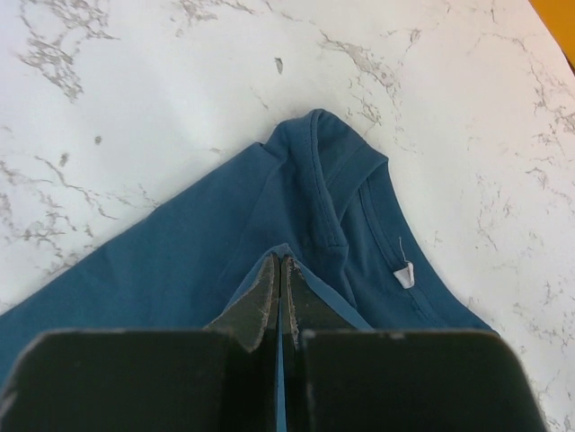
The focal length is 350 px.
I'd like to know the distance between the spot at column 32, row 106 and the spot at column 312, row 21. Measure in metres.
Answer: 0.21 metres
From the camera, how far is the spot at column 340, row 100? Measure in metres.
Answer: 0.27 metres
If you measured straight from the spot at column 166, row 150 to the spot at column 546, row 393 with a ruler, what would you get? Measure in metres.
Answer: 0.35 metres
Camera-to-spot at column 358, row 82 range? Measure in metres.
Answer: 0.27 metres
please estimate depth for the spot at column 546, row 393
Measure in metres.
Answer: 0.28 metres
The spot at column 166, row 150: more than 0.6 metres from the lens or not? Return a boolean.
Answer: false
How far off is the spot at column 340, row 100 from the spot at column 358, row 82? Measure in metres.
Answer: 0.02 metres
